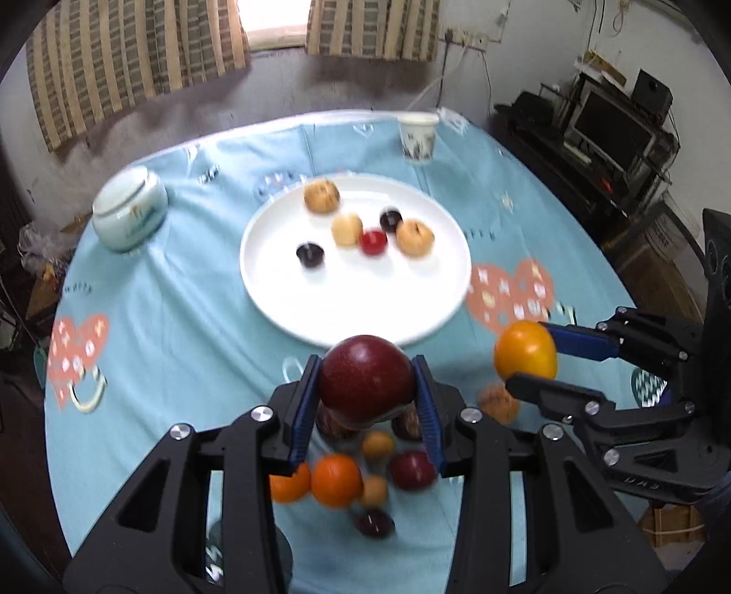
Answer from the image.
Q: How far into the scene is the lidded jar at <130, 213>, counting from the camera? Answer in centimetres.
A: 27 centimetres
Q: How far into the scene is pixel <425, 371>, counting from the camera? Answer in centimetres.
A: 10 centimetres
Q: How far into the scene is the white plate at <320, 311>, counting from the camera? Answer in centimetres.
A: 28 centimetres
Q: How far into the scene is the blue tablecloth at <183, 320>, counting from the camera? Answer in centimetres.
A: 26 centimetres
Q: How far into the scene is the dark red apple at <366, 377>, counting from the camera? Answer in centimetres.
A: 10 centimetres
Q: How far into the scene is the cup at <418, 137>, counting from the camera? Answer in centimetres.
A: 41 centimetres
